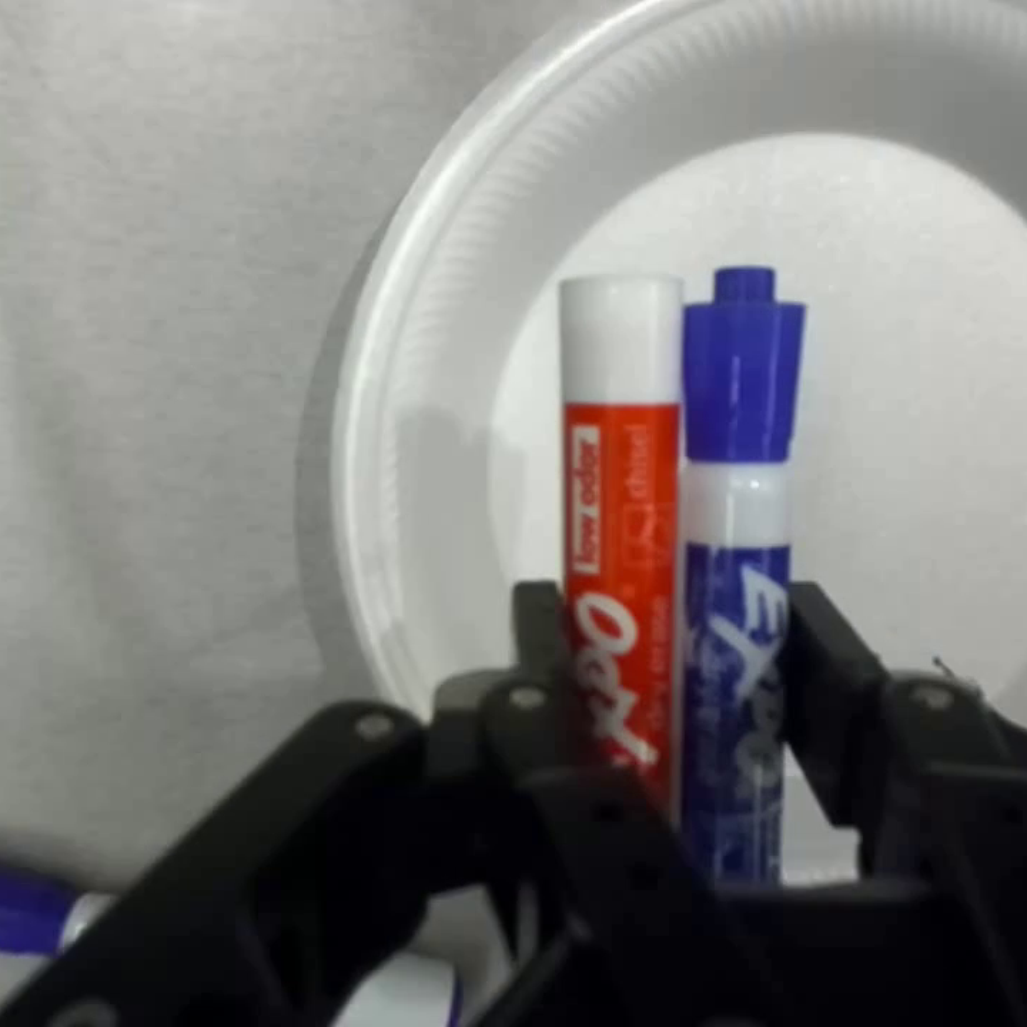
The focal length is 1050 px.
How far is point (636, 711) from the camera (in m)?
0.159
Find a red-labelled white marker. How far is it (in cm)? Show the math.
Position in the image: (622, 544)
Edge pixels: (564, 542), (678, 542)
Span in pixels = 678 - 564 = 114 px
True span ~ 1.7 cm
Distance = focal length * true span / span in pixels = 1050 * 1.7 / 114 = 15.7 cm
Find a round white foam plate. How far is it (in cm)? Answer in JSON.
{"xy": [957, 343], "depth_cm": 25.0}
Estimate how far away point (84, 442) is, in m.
0.240
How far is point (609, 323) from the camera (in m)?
0.153
